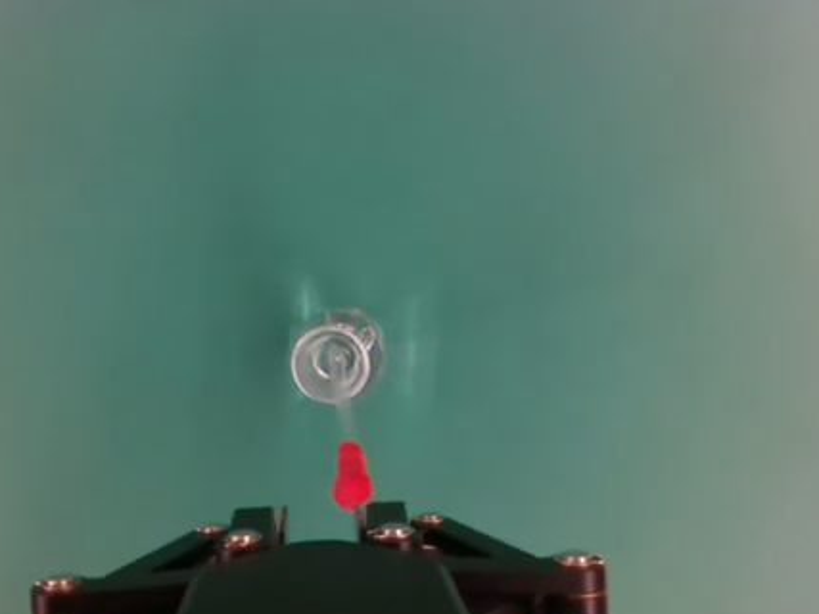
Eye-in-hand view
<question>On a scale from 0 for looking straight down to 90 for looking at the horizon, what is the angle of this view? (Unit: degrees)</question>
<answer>4</answer>
